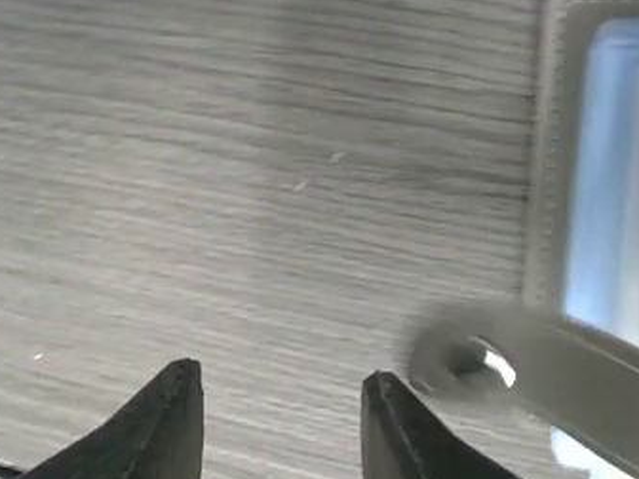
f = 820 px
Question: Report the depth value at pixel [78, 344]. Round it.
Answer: 23 cm

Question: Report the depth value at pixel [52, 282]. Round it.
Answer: 22 cm

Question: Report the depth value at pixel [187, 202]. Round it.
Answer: 20 cm

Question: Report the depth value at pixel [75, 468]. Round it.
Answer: 9 cm

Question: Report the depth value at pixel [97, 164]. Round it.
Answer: 21 cm

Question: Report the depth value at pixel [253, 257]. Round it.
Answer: 21 cm

